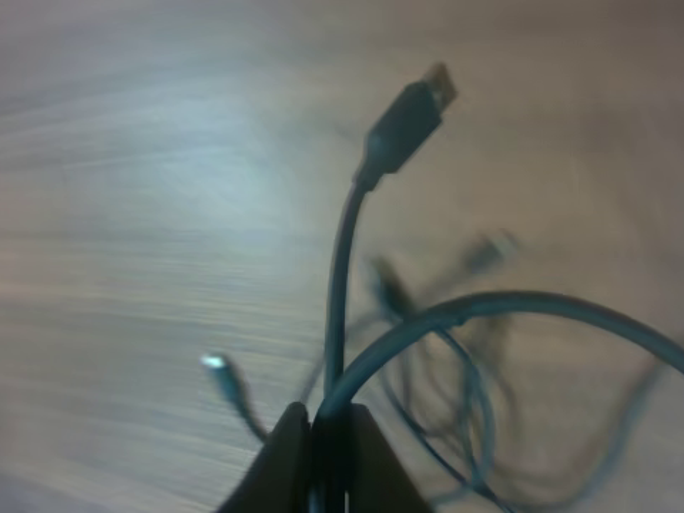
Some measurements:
**Question:** which one is more distant the spot at pixel (542, 441) or the spot at pixel (53, 413)
Answer in JSON.
**Answer:** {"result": "spot at pixel (53, 413)"}

**Question:** Which is the closer of the two, the spot at pixel (207, 392) or the spot at pixel (429, 52)? Answer in JSON.
**Answer:** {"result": "spot at pixel (429, 52)"}

**Question:** What's the z-distance of the spot at pixel (622, 409) from the camera? I need it in mm. Answer in JSON.
**Answer:** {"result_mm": 211}

**Question:** what is distance between the spot at pixel (542, 441) and the spot at pixel (423, 254)
I need it in mm. Answer in JSON.
**Answer:** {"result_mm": 106}

**Question:** Let me know the depth of the spot at pixel (148, 120). I need it in mm. Answer in JSON.
**Answer:** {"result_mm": 282}

**Question:** Camera distance of the spot at pixel (423, 254)? I need it in mm. Answer in JSON.
**Answer:** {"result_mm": 233}

**Question:** Measure how far the spot at pixel (53, 413) and the spot at pixel (429, 52) are from each other. I need it in mm. Answer in JSON.
**Answer:** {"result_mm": 357}

